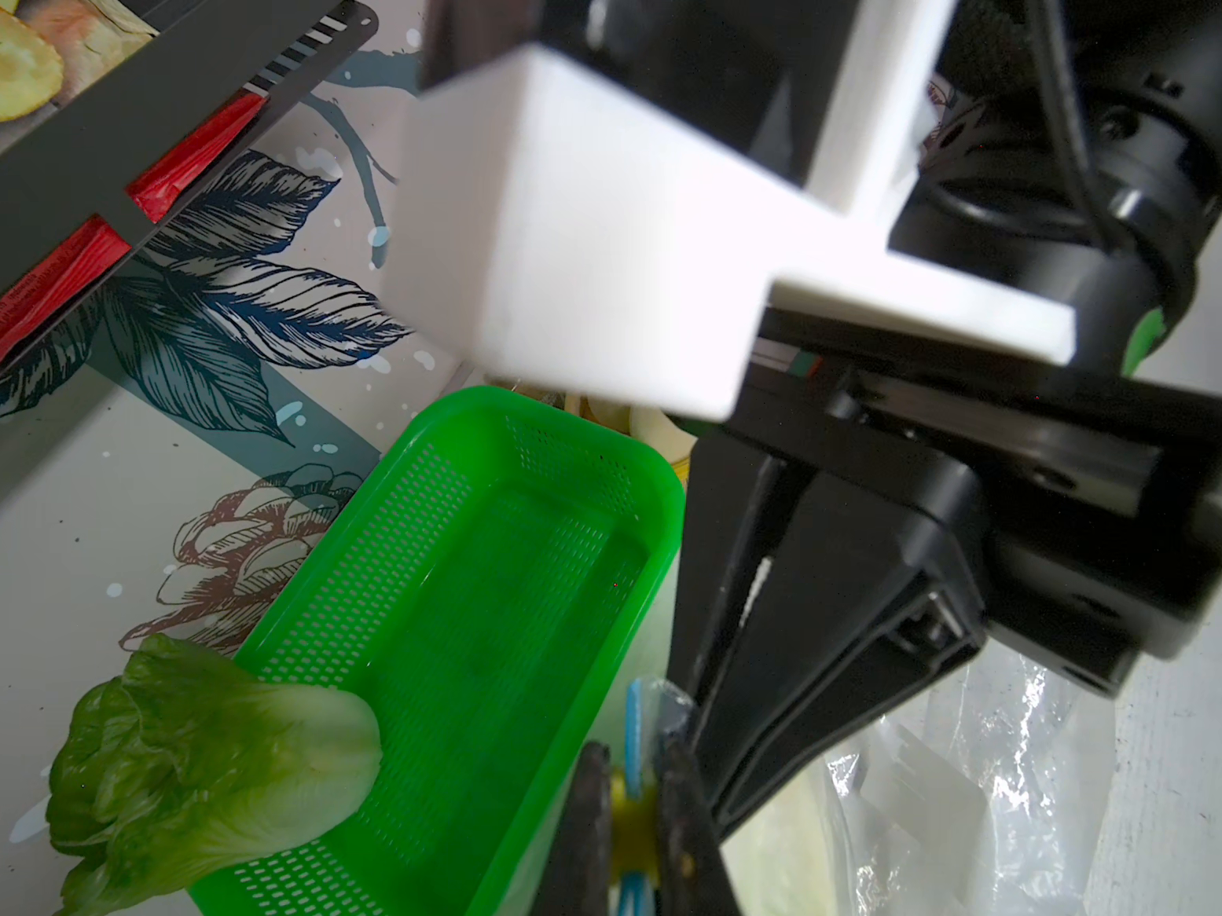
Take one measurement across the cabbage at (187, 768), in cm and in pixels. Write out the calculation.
Physical size ≈ 13.3 cm
Edge pixels: (140, 647), (225, 866)
Size in the image = √((225 − 140)² + (866 − 647)²) = 235 px
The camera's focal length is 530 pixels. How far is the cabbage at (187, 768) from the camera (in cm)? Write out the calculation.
Distance from the camera = focal length × physical size / size in the image = 530 × 13.3 / 235 = 30.0 cm
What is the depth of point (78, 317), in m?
0.380
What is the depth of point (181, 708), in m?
0.308
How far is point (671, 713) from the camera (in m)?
0.095
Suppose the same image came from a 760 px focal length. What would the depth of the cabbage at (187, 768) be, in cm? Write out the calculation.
Distance from the camera = focal length × physical size / size in the image = 760 × 13.3 / 235 = 43.0 cm
